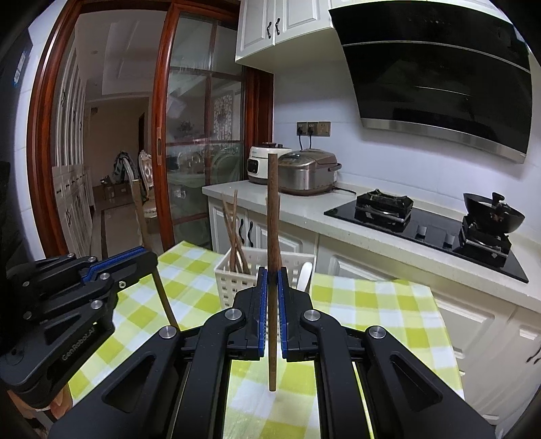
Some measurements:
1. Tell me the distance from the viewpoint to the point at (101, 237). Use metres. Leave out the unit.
2.322
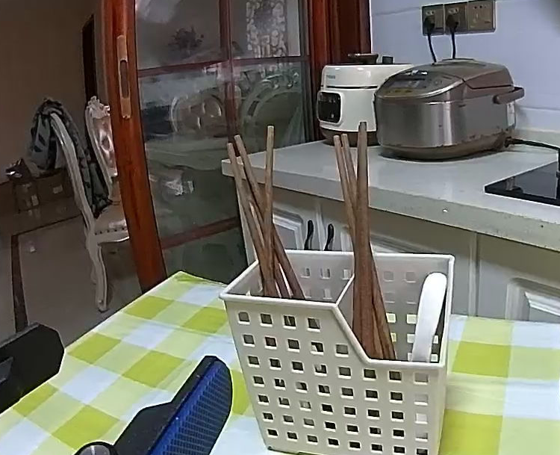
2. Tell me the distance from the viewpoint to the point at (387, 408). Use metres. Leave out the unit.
0.291
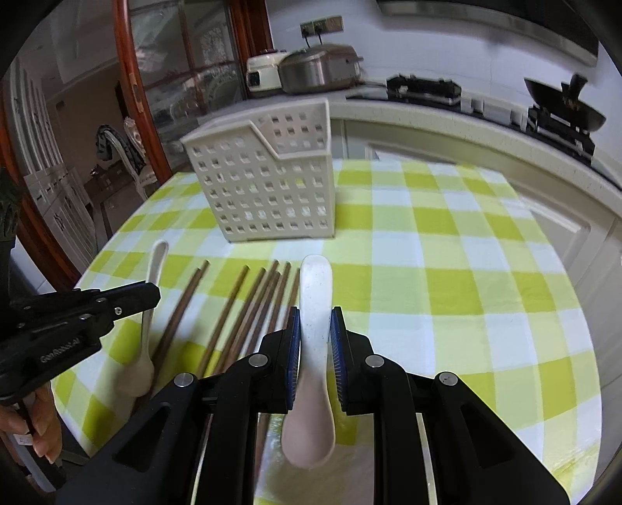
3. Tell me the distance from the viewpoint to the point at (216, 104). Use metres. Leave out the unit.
1.115
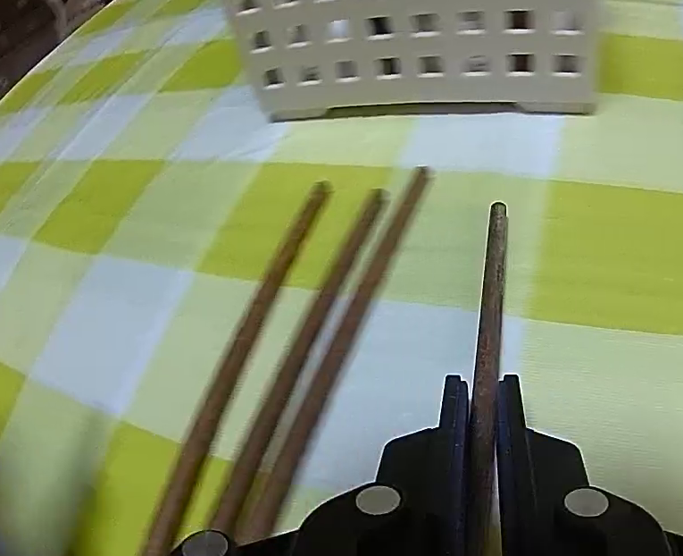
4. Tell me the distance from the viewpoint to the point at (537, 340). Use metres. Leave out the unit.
0.140
